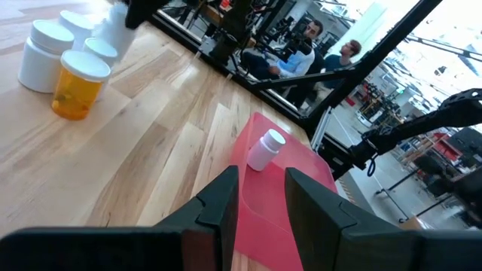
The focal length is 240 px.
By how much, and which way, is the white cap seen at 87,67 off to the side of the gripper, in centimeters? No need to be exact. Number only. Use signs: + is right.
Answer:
-17
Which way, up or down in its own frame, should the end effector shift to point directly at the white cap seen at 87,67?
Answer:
up
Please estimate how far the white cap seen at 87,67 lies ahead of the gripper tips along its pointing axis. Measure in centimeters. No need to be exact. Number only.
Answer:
17
